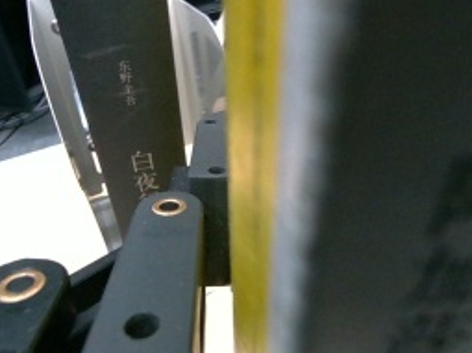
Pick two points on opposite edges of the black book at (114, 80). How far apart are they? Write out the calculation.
True size ~ 3.8 cm
Opposite edges: (77, 85), (174, 74)
Size in the image = sqrt((174 - 77)**2 + (85 - 74)**2) = 98 px
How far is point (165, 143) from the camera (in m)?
0.175
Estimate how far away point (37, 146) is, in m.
1.600
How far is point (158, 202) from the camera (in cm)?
7.9
